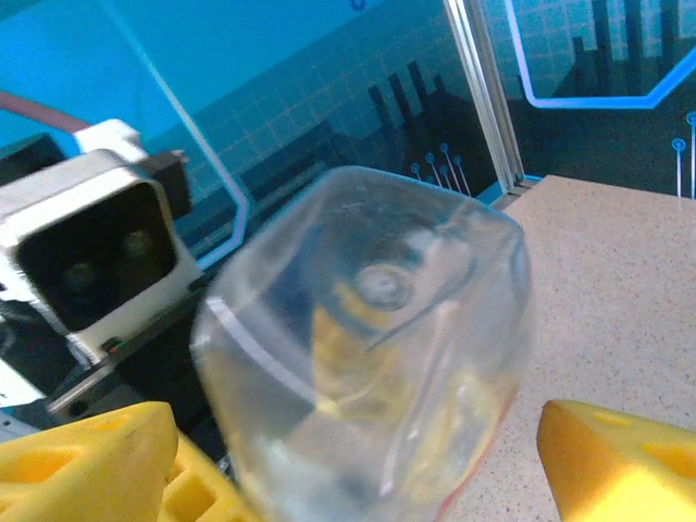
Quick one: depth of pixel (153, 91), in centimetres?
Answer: approximately 59.1 centimetres
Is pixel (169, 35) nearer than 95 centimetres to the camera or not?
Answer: yes
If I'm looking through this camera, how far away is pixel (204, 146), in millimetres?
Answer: approximately 642 millimetres
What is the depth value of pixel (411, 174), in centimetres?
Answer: approximately 81.8 centimetres
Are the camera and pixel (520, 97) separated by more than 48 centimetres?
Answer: yes
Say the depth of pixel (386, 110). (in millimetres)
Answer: approximately 752 millimetres
